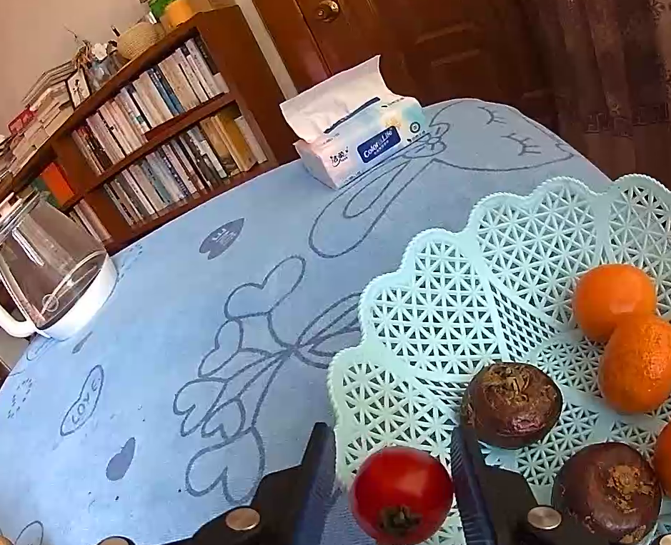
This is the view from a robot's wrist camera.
Which is closer to where the photo was taken from, the lattice basket at x=466, y=288 or the red tomato at x=401, y=496? Answer: the red tomato
Is the surface at x=557, y=451 or is the surface at x=208, y=23 the farther one from the camera? Answer: the surface at x=208, y=23
What is the depth separation between the surface at x=370, y=273 and the surface at x=52, y=101, the farther of the two? A rough figure will do. Answer: approximately 976 mm
How far is the surface at x=431, y=43 from me, looking through this camera? A rough figure will do. Answer: approximately 1184 mm
Tell me the distance from the viewpoint to the surface at x=419, y=218. A rough figure will do. Answer: approximately 338 mm
How far away from the viewer does the surface at x=295, y=381 sit? A rough figure will do. Answer: approximately 262 mm
